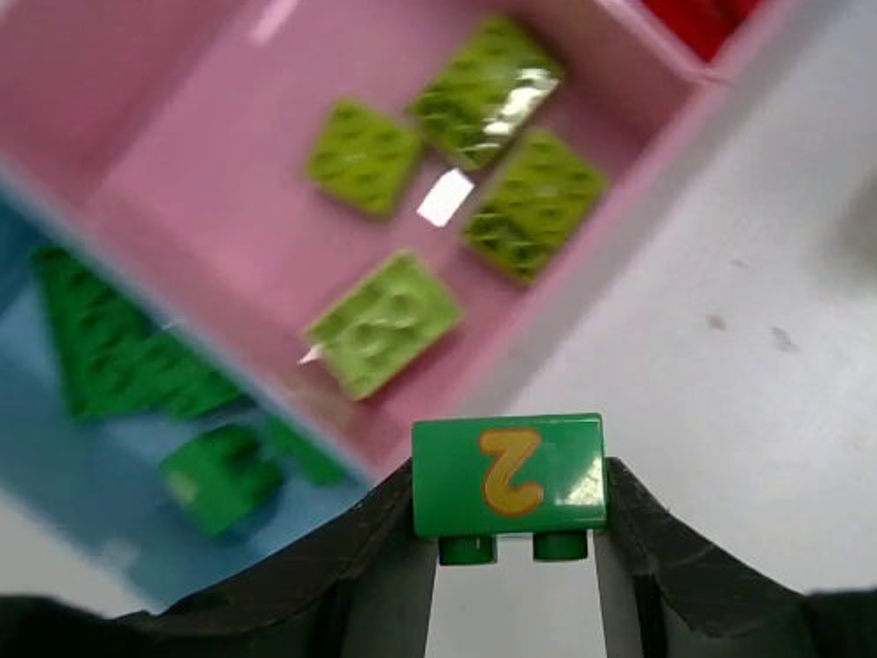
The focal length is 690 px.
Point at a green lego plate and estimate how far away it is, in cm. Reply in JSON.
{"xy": [472, 112], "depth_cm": 24.0}
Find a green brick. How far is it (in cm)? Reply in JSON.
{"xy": [468, 496], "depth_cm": 11.2}
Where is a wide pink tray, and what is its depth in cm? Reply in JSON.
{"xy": [150, 96], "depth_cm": 25.0}
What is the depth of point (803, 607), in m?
0.04
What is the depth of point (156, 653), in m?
0.04
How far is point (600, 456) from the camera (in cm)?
11.5
